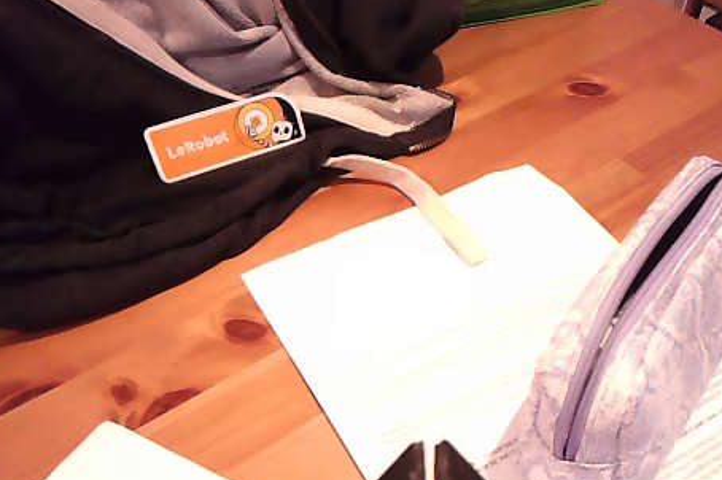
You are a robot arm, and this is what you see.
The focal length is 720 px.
Question: I'm curious how wide the orange tag is. (Unit: meters) Roughly is fine.
Answer: ~0.04 metres

Question: What's your best estimate of how long the orange tag is? (Unit: meters) Roughly is fine.
Answer: ~0.10 metres

Question: Please tell me the depth of the orange tag as seen from the camera. (Unit: meters) Roughly is fine.
Answer: ~0.47 metres

